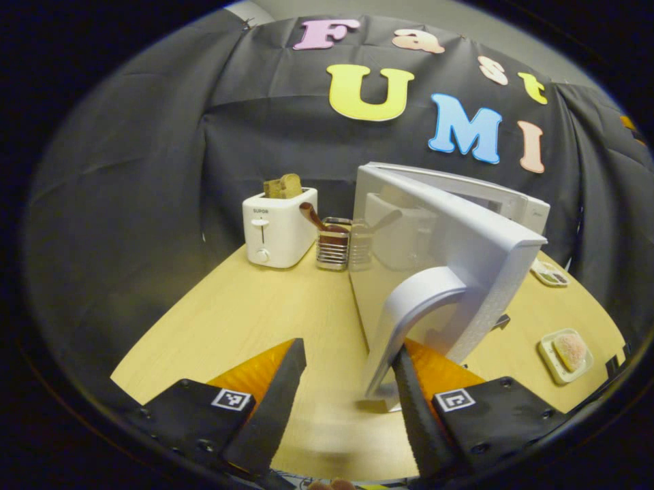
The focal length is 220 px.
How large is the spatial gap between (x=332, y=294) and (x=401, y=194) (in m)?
0.304

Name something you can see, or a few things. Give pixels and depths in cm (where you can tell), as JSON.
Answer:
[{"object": "white toaster", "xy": [279, 228], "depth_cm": 44.3}, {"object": "wooden table", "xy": [231, 327], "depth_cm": 31.2}, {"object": "wire utensil holder", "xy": [334, 245]}, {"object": "small tray", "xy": [565, 354]}, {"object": "white microwave", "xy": [457, 197]}]

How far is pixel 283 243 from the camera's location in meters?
0.460

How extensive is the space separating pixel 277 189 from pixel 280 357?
0.450 m

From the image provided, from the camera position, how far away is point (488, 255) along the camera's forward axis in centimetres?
7.1

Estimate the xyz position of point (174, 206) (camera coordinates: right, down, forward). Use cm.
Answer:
(-55.3, -15.8, 63.3)

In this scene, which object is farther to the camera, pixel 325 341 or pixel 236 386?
pixel 325 341

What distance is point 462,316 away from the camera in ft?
0.273

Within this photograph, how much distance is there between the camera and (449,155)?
71.3 cm

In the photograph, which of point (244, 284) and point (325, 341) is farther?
point (244, 284)

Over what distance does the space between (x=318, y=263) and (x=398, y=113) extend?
2.290ft

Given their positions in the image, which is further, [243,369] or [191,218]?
[191,218]

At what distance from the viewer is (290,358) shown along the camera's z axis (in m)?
0.112

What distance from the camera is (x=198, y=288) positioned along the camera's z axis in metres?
0.398

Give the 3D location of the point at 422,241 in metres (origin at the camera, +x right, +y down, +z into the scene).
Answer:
(0.061, -0.003, 0.130)

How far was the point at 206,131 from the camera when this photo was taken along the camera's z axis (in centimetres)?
67.4

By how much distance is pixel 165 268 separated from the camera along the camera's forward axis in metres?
0.621

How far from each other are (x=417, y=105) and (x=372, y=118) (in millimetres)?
206
